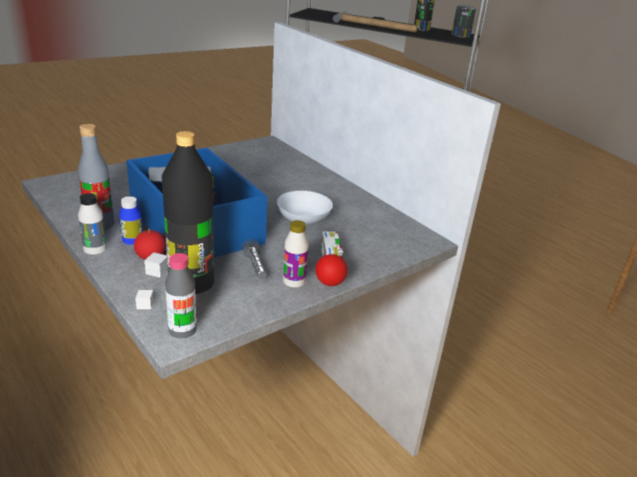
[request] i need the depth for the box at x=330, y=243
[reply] 126.2 cm.
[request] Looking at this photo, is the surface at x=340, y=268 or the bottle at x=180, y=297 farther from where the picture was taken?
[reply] The surface at x=340, y=268.
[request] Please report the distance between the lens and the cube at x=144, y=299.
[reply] 108.2 cm.
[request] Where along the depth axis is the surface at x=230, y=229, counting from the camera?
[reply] 124.8 cm.
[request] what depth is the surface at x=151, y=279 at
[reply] 117.4 cm.
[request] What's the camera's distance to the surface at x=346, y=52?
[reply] 152.1 cm.
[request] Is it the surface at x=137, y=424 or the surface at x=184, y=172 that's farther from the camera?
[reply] The surface at x=137, y=424.
